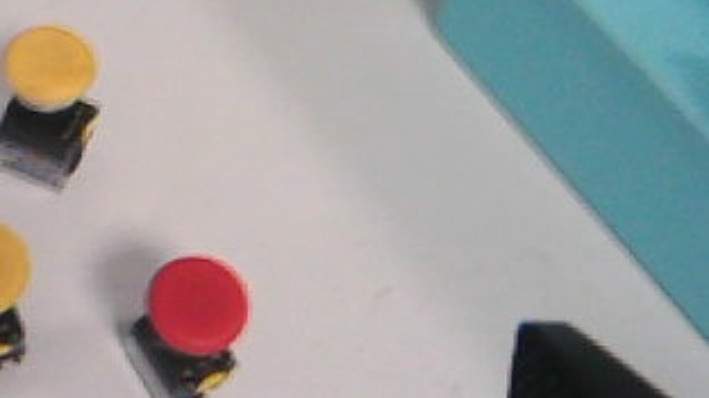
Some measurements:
[request] Quick check: width of the red-capped button seen at (196, 294)? A rough figure will do. Reply in plain English.
[reply] Just about 37 mm.
[request] Camera-to-red-capped button seen at (196, 294) range? A rough figure will do. Reply in plain English.
[reply] The red-capped button seen at (196, 294) sits about 414 mm away.
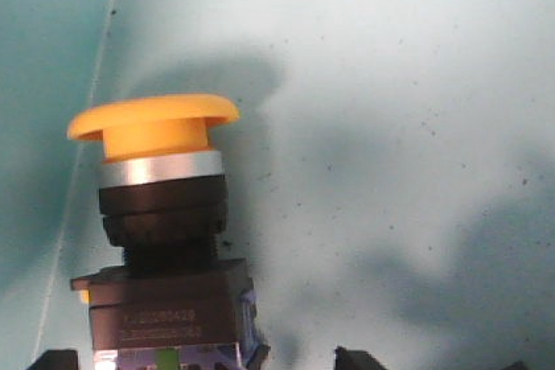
[request] Quick check: width of the yellow-capped button seen at (161, 124)? A rough figure will do. Reply in plain English.
[reply] Just about 12 mm.
[request] Camera-to-yellow-capped button seen at (161, 124) range? A rough figure will do. Reply in plain English.
[reply] The yellow-capped button seen at (161, 124) sits about 138 mm away.
